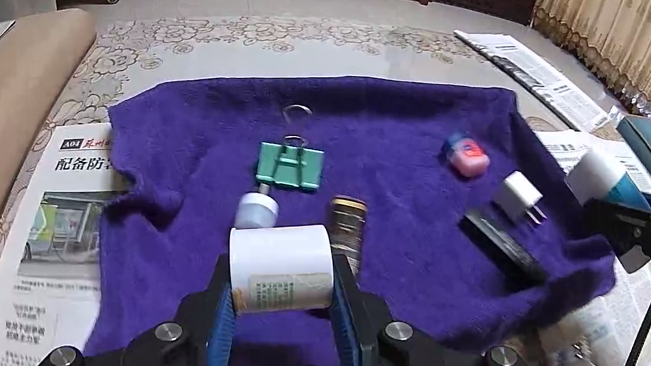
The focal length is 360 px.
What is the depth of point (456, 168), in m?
0.261
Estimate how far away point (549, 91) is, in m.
0.416
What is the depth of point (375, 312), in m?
0.087
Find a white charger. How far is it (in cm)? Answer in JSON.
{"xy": [516, 197], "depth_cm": 22.3}
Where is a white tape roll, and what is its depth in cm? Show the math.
Position in the image: (279, 267)
Opposite edges: (230, 271), (332, 266)
Size in pixels = √((332 - 230)² + (271 - 266)²) = 102 px
Actual size ≈ 3.0 cm
Distance = focal length × actual size / size in pixels = 360 × 3.0 / 102 = 10.6 cm
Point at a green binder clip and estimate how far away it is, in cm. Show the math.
Position in the image: (285, 166)
Opposite edges: (259, 155), (322, 167)
Size in pixels = √((322 - 259)² + (167 - 155)²) = 64 px
Actual size ≈ 4.3 cm
Distance = focal length × actual size / size in pixels = 360 × 4.3 / 64 = 24.2 cm
